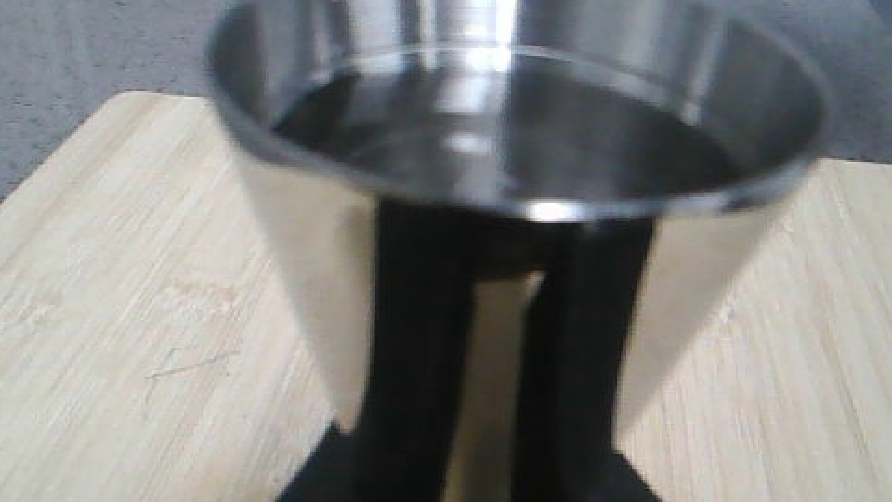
(1) How far off is the jigger from the hand's fingertips (millimetres)? Format: JSON
Solution: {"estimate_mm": 44}
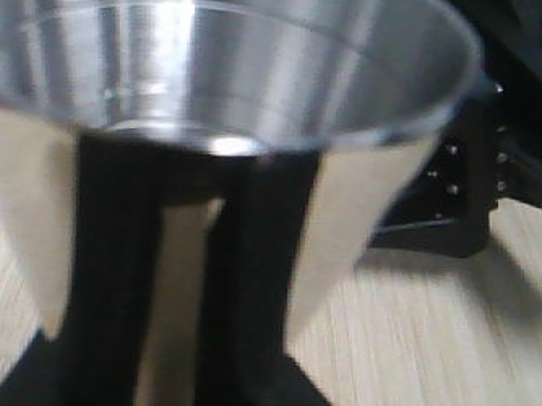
(2) How far off is the jigger from the hand's fingertips (millimetres)? Format: JSON
Solution: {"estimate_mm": 43}
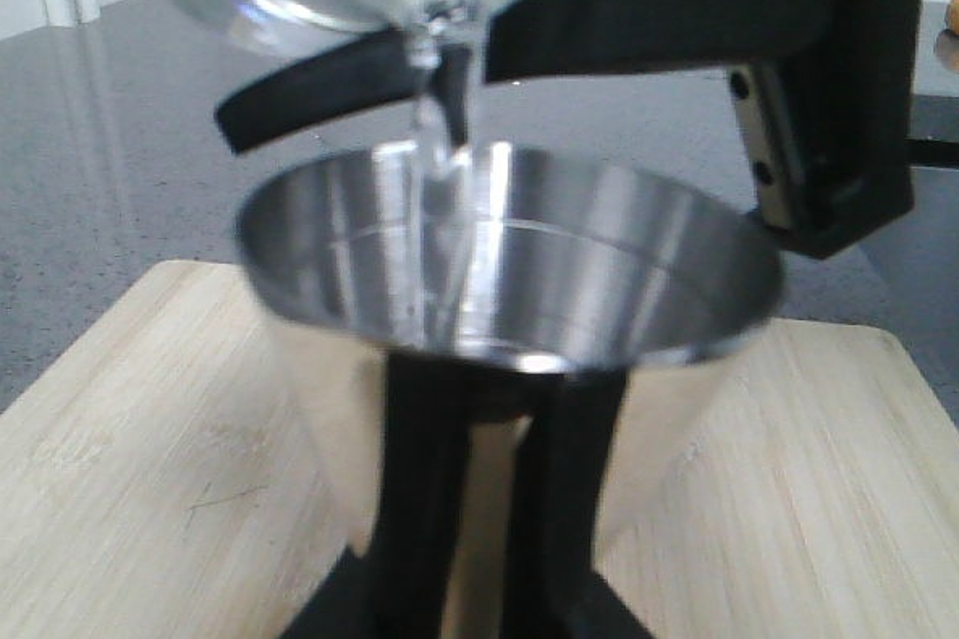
(3) How far off is the jigger from the hand's fingertips (millimetres)? Format: JSON
Solution: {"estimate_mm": 69}
